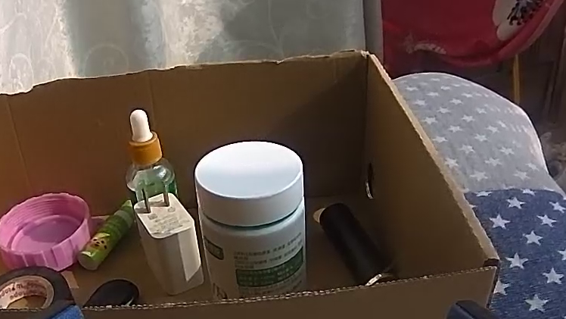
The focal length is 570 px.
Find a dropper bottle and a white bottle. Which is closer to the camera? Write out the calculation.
Dropper bottle: pixel (151, 175), depth ≈ 35.1 cm
White bottle: pixel (248, 185), depth ≈ 25.0 cm
Compare the depths: 25.0 < 35.1
Answer: white bottle
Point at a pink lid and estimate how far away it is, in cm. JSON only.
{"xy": [46, 229], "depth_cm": 39.2}
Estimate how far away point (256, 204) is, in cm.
24.4
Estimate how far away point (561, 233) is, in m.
0.353
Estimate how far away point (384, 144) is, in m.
0.338
